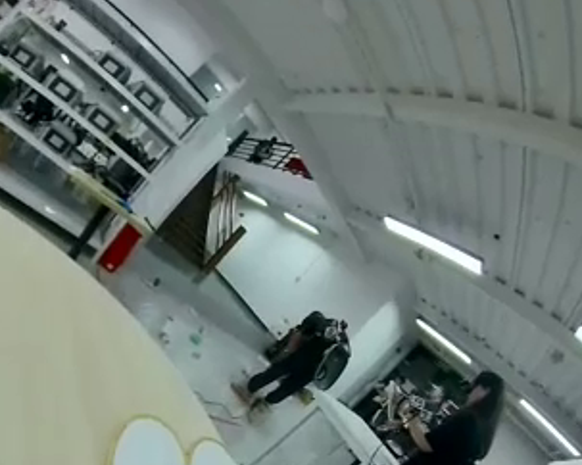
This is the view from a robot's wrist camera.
Query: Depth estimate for the point at (485,162), please. Use centimetres. Tell me briefly.
Result: The depth is 235 centimetres.
Query: Looking from the camera, how much further away is the point at (388,160) than the point at (417,95)? Use centimetres. Tell me briefly.
Result: By about 101 centimetres.
Query: Distance of the point at (508,291) from the lens? Use centimetres. Tell me briefly.
Result: Estimated at 300 centimetres.
